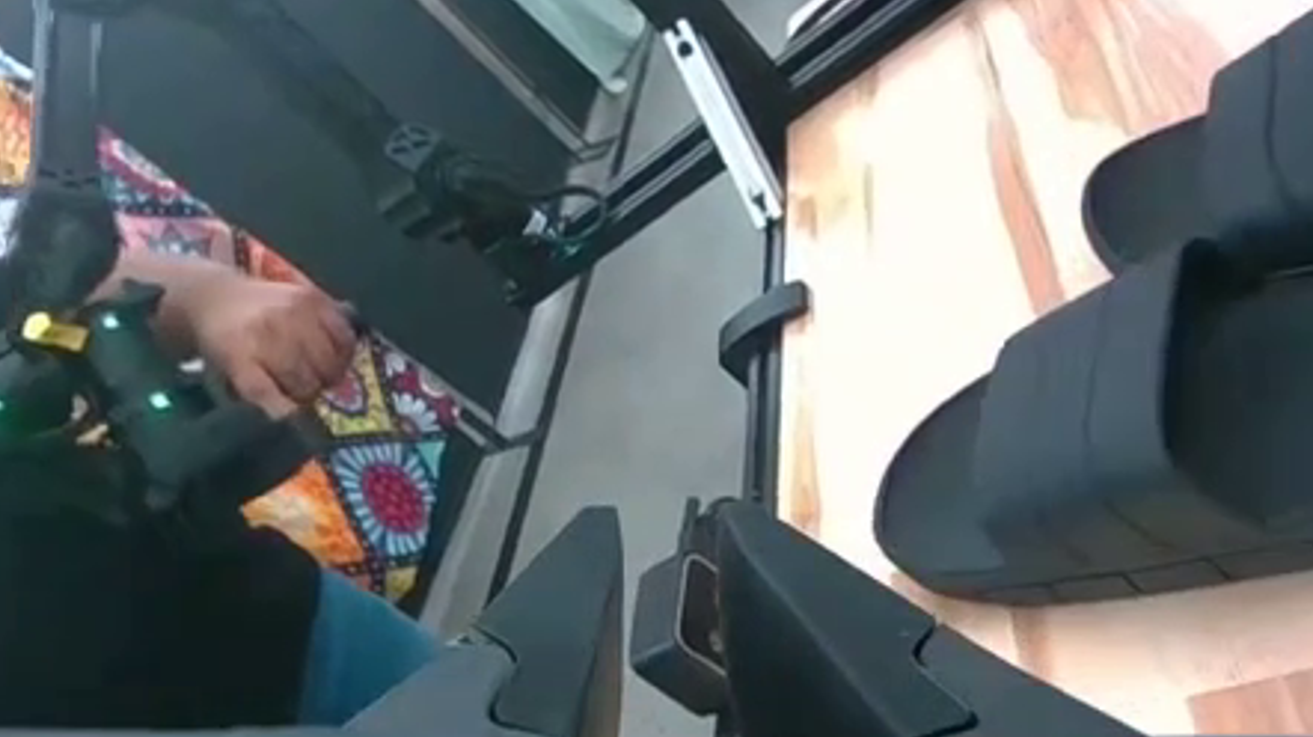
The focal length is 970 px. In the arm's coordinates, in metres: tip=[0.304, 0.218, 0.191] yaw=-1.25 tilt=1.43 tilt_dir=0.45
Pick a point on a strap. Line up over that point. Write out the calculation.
Strap: at (1088, 497)
Going straight down, the gripper lands: below the image
Offset right in the image ≈ 0.030 m
Offset up in the image ≈ 0.119 m
Image right, in the arm's axes = (cos(yaw), sin(yaw)) = (cos(-1.25), sin(-1.25)) = (0.315, -0.949)
Image up, in the arm's axes = (-sin(yaw), cos(yaw)) = (0.949, 0.315)
Move = offset right · image right + offset up · image up = 0.030 · (0.315, -0.949) + 0.119 · (0.949, 0.315) = (0.122, 0.009) m
Target = tip + move = (0.304, 0.218) + (0.122, 0.009) = (0.426, 0.227) m
Length of the move = √(0.122² + 0.009²) = 0.122 m
Already lined up (within 0.02 m)? 0.122 ≥ 0.02, so no
